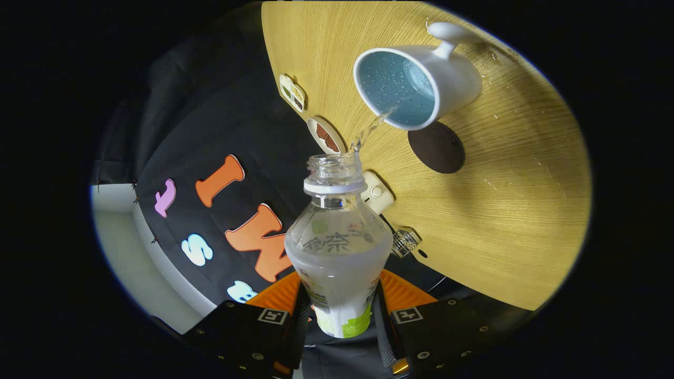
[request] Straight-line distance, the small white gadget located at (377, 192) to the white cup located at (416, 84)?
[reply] 312 millimeters
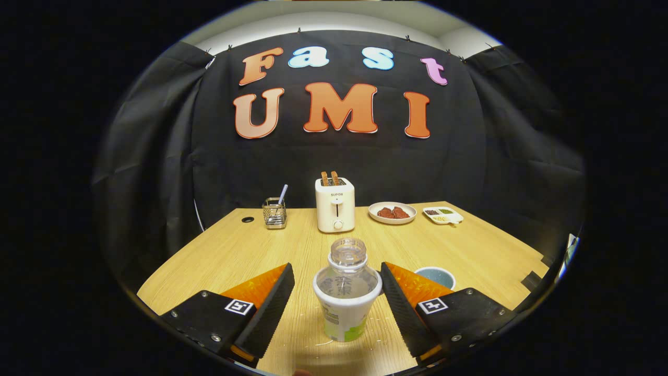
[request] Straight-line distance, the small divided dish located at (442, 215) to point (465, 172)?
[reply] 461 millimeters
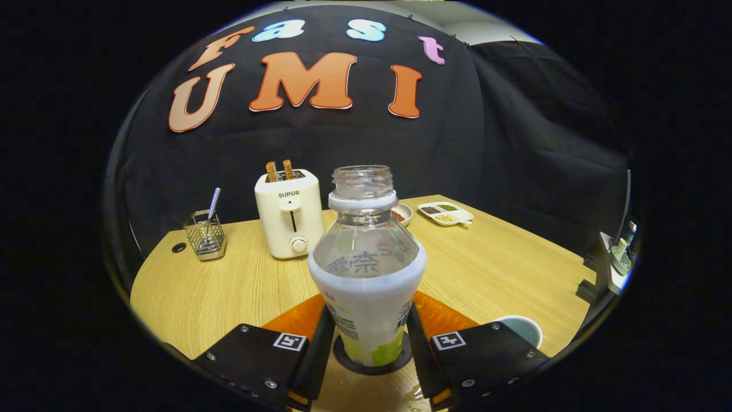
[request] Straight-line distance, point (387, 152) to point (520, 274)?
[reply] 580 millimeters
